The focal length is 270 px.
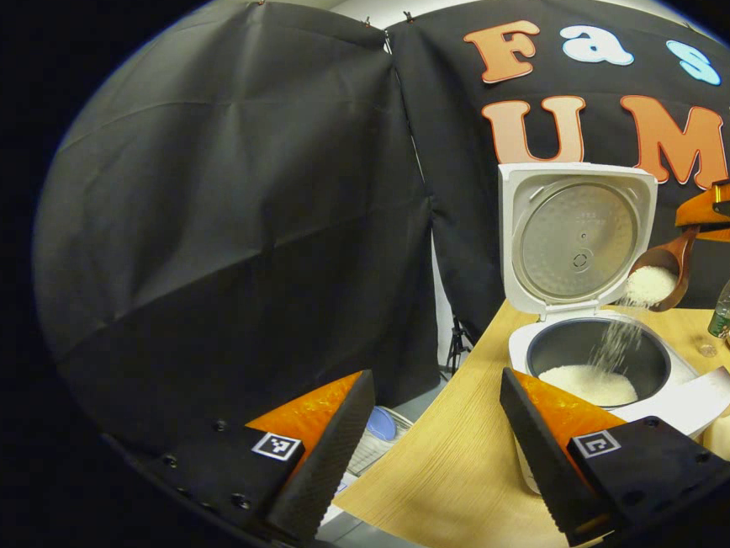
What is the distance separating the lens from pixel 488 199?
830 mm

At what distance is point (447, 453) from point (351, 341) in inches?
19.33

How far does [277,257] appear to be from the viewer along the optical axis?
1.868 feet

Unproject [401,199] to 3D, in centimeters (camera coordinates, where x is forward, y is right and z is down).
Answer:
(86.0, 11.4, -28.4)

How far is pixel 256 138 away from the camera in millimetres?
489

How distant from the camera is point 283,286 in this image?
0.591m

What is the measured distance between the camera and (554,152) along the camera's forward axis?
1.823 ft

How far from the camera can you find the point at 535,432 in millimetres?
71

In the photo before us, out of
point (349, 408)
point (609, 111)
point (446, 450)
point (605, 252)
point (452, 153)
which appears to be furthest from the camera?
point (452, 153)

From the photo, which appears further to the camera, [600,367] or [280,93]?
[280,93]

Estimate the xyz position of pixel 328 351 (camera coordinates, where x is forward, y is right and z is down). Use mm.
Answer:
(701, -107, 235)

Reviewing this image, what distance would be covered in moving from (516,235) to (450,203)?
67.6 centimetres

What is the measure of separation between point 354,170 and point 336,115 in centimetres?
19.3

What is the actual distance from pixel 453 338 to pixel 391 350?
1.386 feet

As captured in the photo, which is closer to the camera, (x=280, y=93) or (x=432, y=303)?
(x=280, y=93)

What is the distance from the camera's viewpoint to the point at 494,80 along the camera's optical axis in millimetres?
592

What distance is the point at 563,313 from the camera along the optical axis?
332mm

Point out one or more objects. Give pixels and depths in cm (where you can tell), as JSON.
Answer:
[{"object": "rice cooker", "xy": [618, 364], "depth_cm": 25.9}, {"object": "spoon", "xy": [660, 276]}, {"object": "wooden table", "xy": [450, 474]}]
